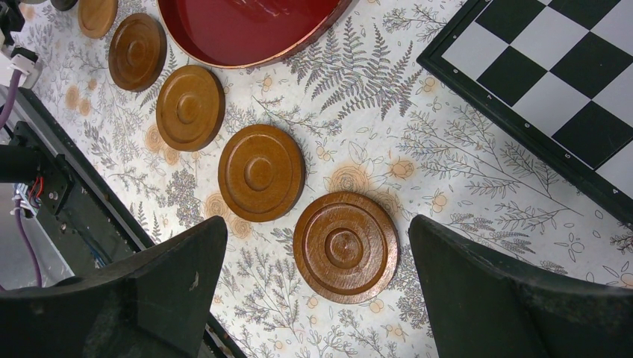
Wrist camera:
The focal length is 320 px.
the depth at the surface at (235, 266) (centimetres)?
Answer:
38
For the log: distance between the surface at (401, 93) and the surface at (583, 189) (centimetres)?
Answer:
16
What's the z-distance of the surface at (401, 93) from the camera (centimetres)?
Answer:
31
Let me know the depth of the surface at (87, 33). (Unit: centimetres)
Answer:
51
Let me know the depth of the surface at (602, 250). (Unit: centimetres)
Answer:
24
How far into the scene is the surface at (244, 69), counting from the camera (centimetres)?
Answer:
38
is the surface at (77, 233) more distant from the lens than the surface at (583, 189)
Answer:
Yes
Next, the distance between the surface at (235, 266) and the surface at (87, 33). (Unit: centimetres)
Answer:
45
